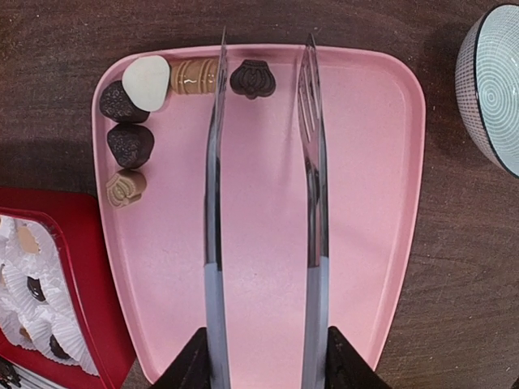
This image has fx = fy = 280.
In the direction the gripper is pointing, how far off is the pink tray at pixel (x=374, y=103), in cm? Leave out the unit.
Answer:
11.0
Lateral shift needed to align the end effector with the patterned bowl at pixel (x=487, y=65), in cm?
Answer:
16.2 to the right
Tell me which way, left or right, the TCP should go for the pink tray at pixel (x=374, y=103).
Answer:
right
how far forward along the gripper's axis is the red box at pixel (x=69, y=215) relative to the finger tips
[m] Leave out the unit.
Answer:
0.069
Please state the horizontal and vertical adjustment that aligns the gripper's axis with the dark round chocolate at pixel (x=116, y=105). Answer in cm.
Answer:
9.4 to the left; 7.7 up
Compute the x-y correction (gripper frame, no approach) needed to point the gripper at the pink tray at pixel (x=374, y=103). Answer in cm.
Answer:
7.0 to the right; 7.5 up
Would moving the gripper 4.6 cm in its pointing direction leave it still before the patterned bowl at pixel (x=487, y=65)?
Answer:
yes
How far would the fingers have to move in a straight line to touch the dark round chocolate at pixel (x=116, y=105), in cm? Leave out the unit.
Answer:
15.5
